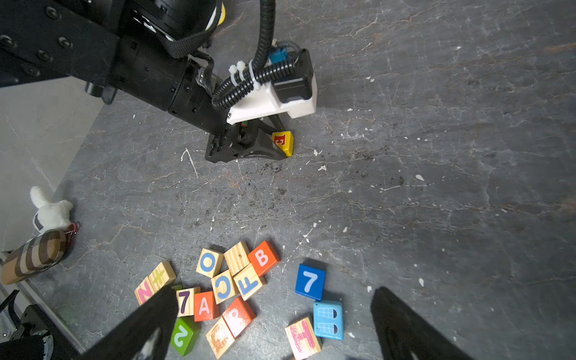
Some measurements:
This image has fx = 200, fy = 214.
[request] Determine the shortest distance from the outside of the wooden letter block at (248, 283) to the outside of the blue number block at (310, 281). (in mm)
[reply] around 39mm
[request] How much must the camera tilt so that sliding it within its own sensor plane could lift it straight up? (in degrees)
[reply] around 65°
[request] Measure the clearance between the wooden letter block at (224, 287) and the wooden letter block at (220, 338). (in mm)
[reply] around 17mm
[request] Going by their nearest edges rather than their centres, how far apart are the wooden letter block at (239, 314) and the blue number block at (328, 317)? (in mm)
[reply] around 74mm
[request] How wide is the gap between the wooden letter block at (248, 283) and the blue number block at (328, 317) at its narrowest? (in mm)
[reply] around 61mm
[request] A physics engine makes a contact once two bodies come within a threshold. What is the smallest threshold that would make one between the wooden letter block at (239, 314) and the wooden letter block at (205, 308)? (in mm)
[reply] around 15mm
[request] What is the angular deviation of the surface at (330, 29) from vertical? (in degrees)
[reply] around 90°
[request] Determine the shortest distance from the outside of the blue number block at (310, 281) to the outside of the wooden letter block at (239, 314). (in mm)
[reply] around 60mm
